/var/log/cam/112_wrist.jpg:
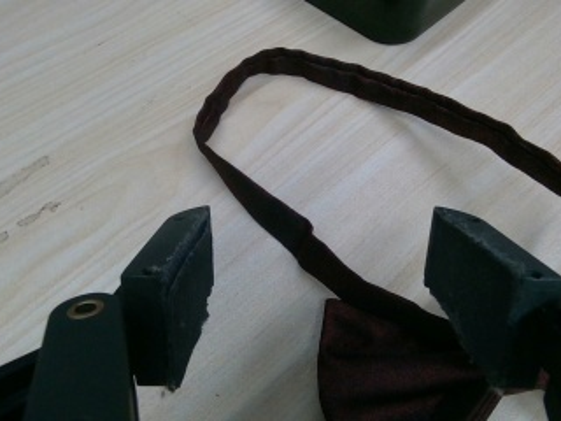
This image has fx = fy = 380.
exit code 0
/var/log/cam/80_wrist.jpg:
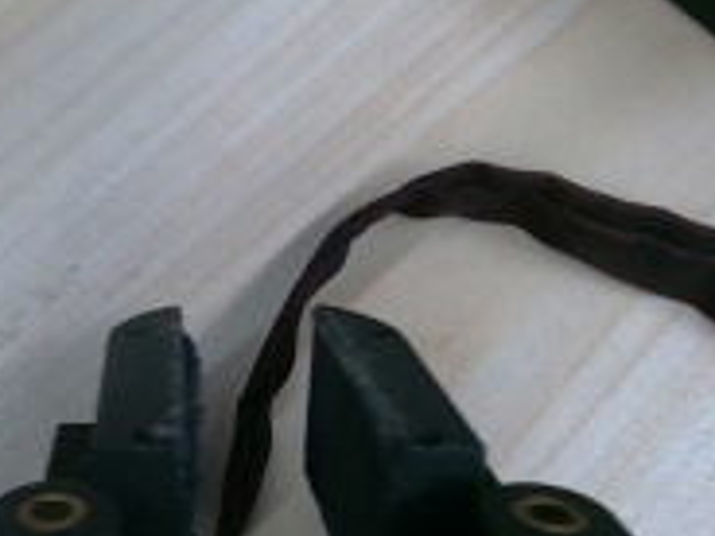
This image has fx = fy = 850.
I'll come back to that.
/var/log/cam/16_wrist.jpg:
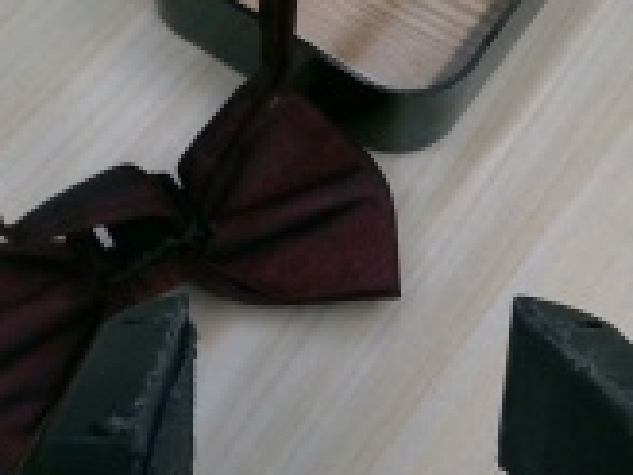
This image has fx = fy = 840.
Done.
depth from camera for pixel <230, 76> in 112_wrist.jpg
Along the camera's viewing axis, pixel <230, 76> in 112_wrist.jpg is 18.6 cm out.
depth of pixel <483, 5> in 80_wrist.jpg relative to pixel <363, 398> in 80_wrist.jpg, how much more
With pixel <363, 398> in 80_wrist.jpg set to zero depth, pixel <483, 5> in 80_wrist.jpg sits at 6.3 cm.
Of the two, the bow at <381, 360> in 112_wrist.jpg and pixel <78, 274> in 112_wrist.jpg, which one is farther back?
Of the bow at <381, 360> in 112_wrist.jpg and pixel <78, 274> in 112_wrist.jpg, the one with the larger depth is pixel <78, 274> in 112_wrist.jpg.
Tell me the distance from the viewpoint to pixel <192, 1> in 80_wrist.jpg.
Relative to the camera, pixel <192, 1> in 80_wrist.jpg sits at a depth of 13.5 cm.
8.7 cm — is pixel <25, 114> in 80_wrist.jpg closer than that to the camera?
nope
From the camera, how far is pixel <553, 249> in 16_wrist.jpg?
Relative to the camera, pixel <553, 249> in 16_wrist.jpg sits at a depth of 21.9 cm.
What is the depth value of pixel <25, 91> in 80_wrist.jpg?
The distance between the lens and pixel <25, 91> in 80_wrist.jpg is 12.7 cm.
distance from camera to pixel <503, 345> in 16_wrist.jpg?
The range from the camera to pixel <503, 345> in 16_wrist.jpg is 20.9 cm.
